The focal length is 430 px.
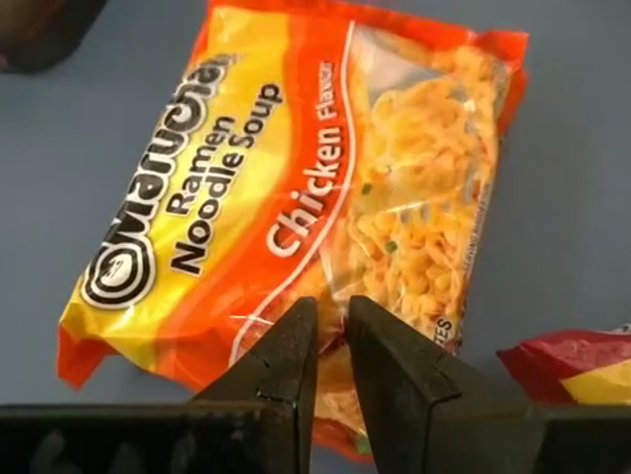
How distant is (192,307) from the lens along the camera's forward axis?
0.105m

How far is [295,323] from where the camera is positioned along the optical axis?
3.46 inches

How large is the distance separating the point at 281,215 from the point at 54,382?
9.6cm

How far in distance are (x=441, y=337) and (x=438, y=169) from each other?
0.044 metres

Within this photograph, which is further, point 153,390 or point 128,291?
point 153,390

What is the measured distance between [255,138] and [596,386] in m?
0.101

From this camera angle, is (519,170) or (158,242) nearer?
(158,242)

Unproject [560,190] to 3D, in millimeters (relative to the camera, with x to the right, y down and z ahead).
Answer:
(76, -14, 135)

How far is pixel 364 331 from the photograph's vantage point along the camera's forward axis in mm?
89

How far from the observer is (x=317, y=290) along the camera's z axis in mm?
104

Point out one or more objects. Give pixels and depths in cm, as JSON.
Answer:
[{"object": "orange Chicken Flavor packet", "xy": [305, 198], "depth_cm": 11.2}]

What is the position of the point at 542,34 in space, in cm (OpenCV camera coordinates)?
(8.2, -7.4, 15.9)

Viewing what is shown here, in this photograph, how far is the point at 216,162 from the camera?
119 mm

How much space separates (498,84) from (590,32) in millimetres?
57

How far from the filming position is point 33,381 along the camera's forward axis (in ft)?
0.440

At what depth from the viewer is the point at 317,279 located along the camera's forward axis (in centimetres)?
10.4

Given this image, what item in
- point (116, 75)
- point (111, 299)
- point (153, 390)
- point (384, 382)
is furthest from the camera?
point (116, 75)

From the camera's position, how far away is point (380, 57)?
0.434 ft
